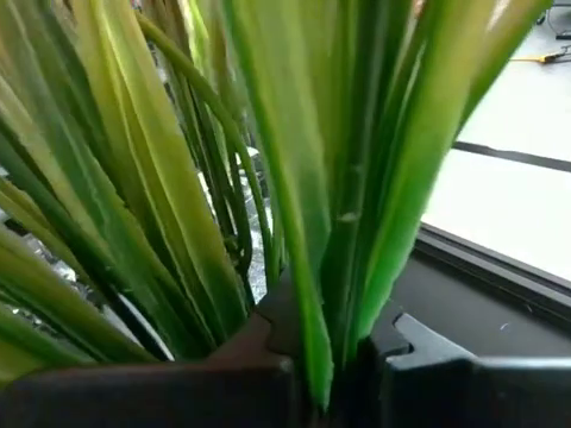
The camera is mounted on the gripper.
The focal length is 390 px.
How far does the camera sit from pixel column 544, row 341, in mm? A rough figure will do. 241 mm
How far does the camera sit from pixel column 458, row 271, in mm? A rough figure will do. 306 mm
How far does the camera sit from pixel column 558, row 238, in mm? A rough figure will do. 1308 mm
How far does the camera sit from pixel column 546, row 331, in mm? A rough figure will do. 245 mm
How far does the camera sit from pixel column 468, row 192, in mm? A rough figure will do. 1669 mm
